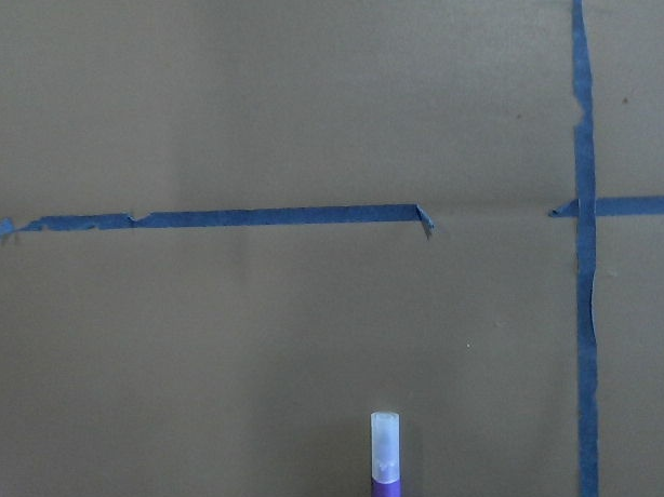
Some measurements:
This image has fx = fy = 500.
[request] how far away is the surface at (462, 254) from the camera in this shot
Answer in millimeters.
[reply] 285 millimeters
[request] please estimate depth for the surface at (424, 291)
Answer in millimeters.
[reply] 288 millimeters
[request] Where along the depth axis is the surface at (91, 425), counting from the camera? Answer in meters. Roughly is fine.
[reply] 0.32 meters
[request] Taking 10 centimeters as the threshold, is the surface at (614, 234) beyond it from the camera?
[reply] yes
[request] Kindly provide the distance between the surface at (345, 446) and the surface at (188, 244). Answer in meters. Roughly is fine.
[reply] 0.16 meters
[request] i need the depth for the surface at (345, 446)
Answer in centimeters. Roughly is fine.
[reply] 29 centimeters
